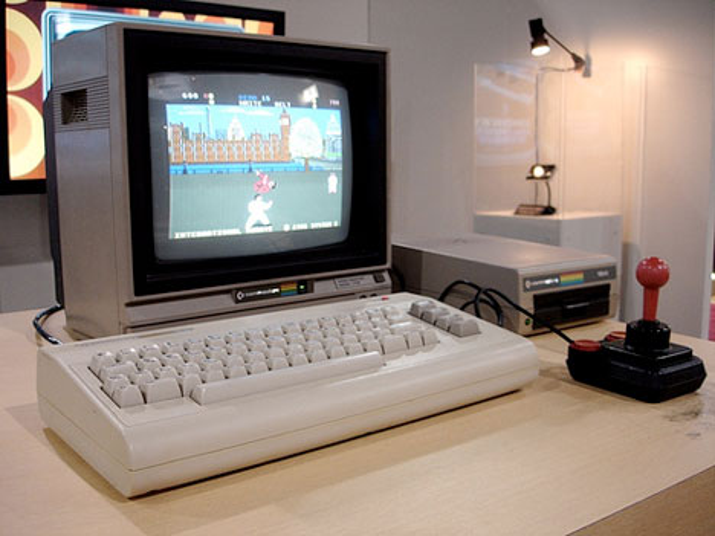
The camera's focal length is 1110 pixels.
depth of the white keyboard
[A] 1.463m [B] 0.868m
[B]
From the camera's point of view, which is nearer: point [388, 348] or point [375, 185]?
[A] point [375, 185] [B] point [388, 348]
[B]
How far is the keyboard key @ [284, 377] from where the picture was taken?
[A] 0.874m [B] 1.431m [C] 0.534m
[A]
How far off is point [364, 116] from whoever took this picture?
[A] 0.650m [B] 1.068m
[B]
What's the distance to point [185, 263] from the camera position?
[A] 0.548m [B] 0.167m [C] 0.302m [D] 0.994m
[D]
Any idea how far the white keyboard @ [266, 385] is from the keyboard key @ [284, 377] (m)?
0.016m
